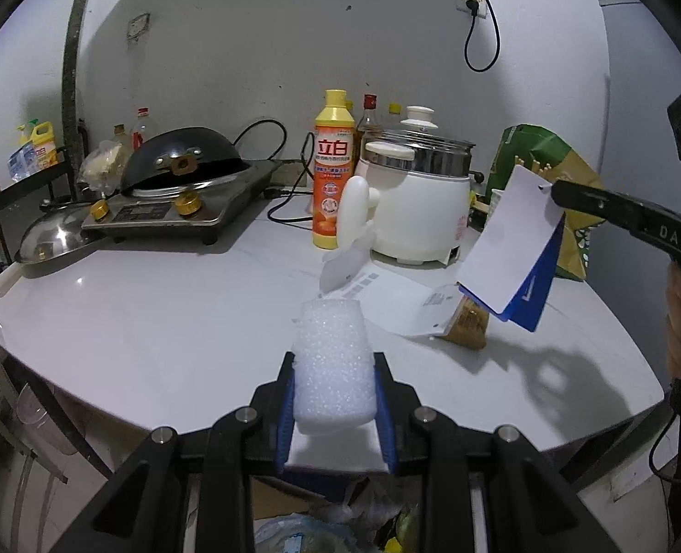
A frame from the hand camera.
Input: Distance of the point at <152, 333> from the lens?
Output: approximately 25.1 cm
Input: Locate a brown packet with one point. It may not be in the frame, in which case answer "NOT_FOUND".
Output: <467, 326>
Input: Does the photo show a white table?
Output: yes
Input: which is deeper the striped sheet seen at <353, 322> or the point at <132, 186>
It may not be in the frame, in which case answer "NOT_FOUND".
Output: NOT_FOUND
